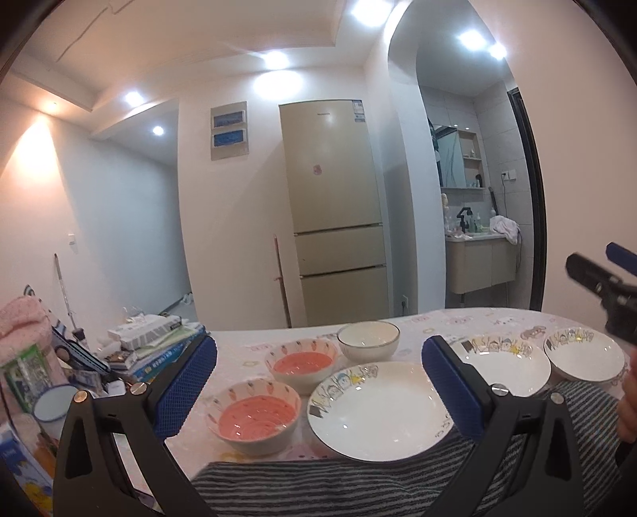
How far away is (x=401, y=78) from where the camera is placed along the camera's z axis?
1311 mm

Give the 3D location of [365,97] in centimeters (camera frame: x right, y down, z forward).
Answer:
(41.7, -145.9, 173.4)

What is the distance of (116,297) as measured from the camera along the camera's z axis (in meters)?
2.038

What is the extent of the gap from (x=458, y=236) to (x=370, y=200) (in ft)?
2.437

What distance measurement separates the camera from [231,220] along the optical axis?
5.856 feet

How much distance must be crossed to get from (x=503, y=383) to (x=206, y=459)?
44.0 centimetres

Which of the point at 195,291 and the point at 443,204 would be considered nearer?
the point at 443,204

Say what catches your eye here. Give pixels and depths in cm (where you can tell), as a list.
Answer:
- wide shallow white plate [378,410]: 30.0 cm
- tall beige fridge [334,215]: 136.1 cm
- small cartoon-rimmed dish [583,353]

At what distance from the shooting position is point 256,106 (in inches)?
65.69

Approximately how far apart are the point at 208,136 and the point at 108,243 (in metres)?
1.675

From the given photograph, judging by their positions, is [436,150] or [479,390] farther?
[436,150]

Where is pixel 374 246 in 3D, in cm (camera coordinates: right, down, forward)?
(33.4, -11.2, 140.6)

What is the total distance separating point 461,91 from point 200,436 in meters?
3.009

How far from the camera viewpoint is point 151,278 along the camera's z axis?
2.819m

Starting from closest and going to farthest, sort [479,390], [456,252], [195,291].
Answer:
[479,390] → [456,252] → [195,291]

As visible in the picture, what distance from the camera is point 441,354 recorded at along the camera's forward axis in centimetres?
8.6

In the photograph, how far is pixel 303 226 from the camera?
53.51 inches

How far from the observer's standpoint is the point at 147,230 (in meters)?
2.795
